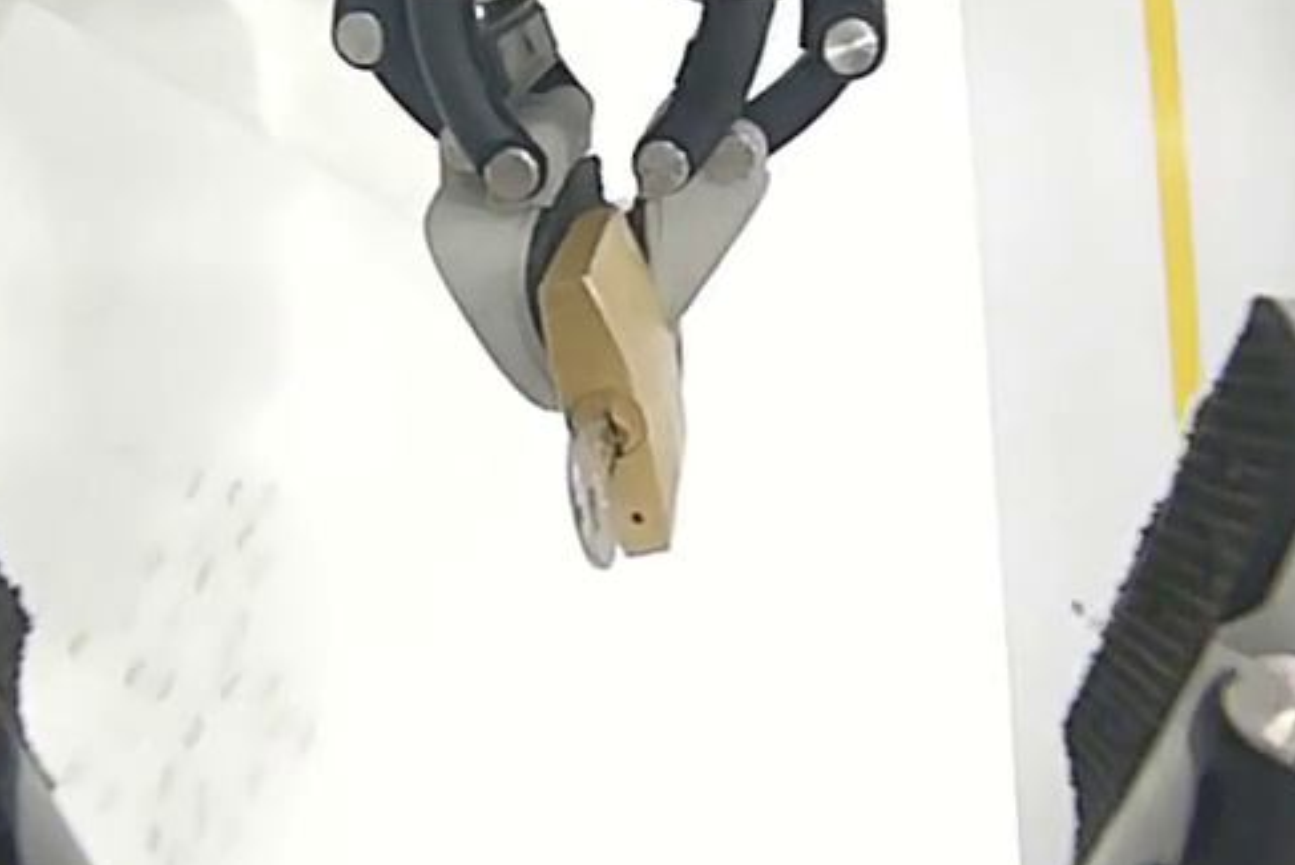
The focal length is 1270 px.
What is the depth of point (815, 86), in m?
0.187
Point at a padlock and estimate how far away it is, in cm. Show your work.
Location: (634, 387)
Endpoints: (585, 212), (651, 551)
Size in pixels = sqrt((651 - 585)^2 + (551 - 212)^2) = 345 px
True size: about 5.2 cm
Distance from the camera = focal length * true size / size in pixels = 1270 * 5.2 / 345 = 19.1 cm
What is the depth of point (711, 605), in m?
0.452
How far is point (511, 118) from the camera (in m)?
0.187
